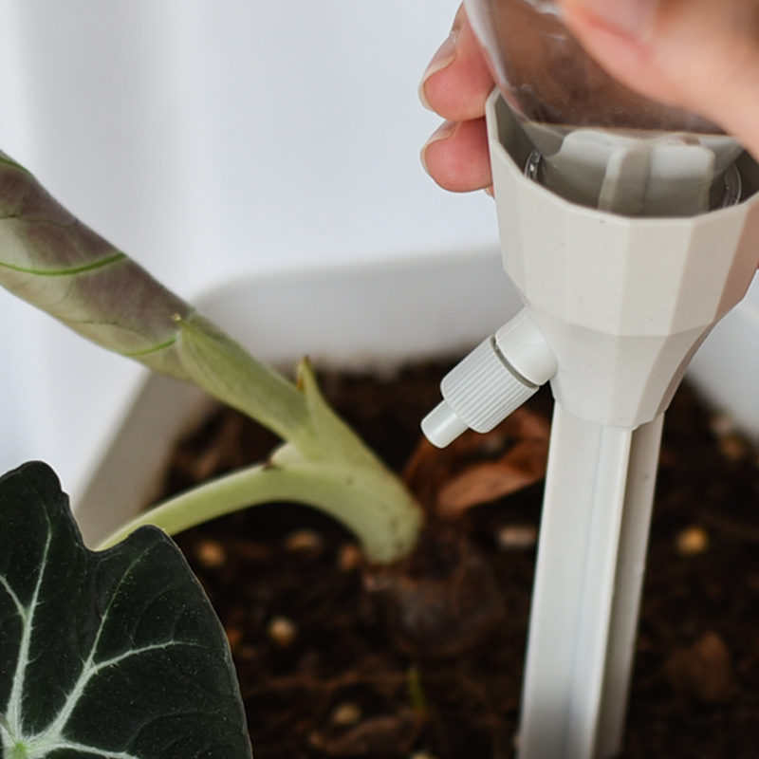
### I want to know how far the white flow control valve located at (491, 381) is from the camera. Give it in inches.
I'd say 11.0 inches.

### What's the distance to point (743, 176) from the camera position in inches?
Point (743, 176) sits about 10.5 inches away.

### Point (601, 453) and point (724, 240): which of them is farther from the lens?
It's point (601, 453).

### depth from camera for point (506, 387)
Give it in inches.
11.0 inches or so.

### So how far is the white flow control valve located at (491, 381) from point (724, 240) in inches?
~2.1 inches

